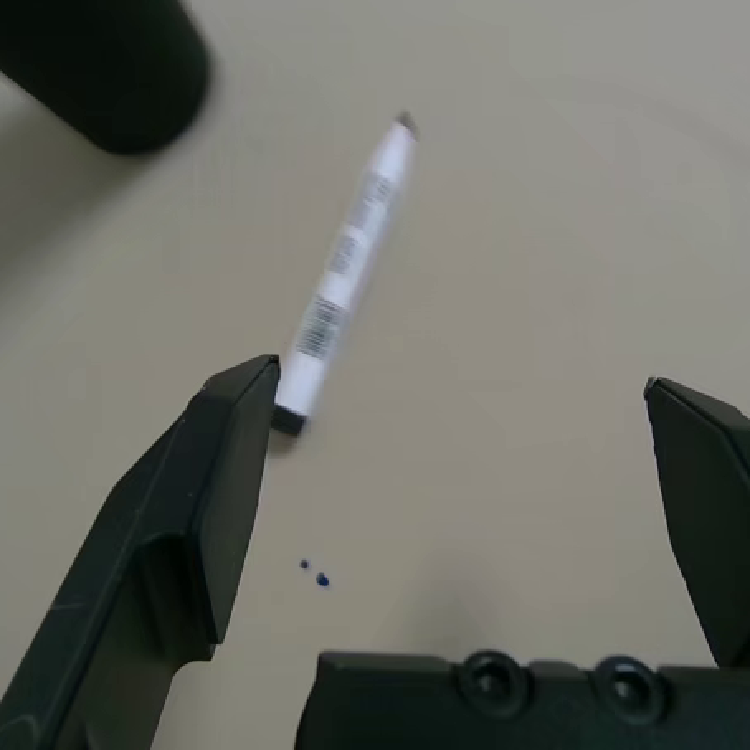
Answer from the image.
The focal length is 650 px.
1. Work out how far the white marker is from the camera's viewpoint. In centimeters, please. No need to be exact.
23
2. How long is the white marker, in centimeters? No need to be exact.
12
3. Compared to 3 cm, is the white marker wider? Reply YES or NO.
NO
